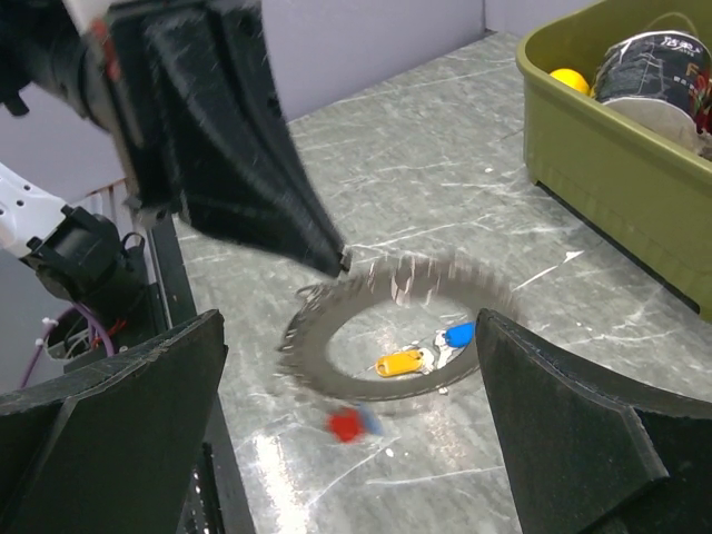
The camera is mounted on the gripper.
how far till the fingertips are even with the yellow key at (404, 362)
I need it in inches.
about 5.0 in
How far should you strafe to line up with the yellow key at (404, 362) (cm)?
4.5 cm right
